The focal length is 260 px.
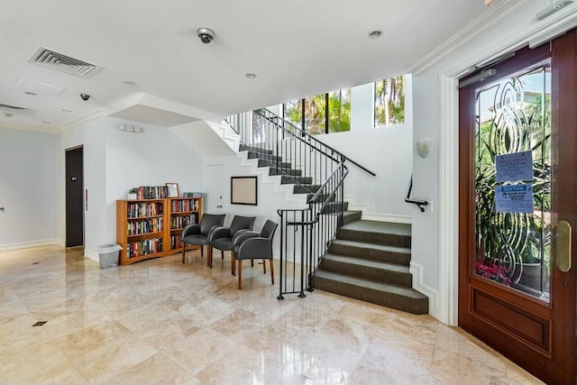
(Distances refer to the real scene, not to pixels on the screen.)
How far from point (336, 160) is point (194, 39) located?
3.41 metres

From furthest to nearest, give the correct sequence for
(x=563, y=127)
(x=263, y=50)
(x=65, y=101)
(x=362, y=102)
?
(x=362, y=102) → (x=65, y=101) → (x=263, y=50) → (x=563, y=127)

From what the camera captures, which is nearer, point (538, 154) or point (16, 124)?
point (538, 154)

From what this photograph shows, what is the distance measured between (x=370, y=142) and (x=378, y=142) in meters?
0.17

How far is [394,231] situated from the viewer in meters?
3.94

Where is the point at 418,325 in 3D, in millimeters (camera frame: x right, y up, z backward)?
(1311, -1343, -2615)

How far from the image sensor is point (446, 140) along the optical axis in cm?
259

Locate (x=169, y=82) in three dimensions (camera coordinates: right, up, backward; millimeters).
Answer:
(-1608, 1492, -3523)

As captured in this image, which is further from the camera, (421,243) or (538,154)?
(421,243)

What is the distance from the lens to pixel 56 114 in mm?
5020

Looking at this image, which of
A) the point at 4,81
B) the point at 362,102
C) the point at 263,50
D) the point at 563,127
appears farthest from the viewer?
the point at 362,102

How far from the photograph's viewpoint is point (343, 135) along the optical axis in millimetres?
5723

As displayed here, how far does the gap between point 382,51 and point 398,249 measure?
247 centimetres

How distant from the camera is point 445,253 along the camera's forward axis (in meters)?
2.62

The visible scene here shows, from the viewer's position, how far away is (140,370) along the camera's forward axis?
1.99 metres

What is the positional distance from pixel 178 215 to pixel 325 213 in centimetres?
330

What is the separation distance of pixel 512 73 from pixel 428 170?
106 cm

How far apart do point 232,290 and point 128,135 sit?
3682 millimetres

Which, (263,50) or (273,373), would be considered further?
(263,50)

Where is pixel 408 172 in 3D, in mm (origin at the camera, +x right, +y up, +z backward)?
(2262, 373, -4883)

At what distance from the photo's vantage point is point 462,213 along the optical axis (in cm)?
254

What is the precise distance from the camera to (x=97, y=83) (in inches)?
140

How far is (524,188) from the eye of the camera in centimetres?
205
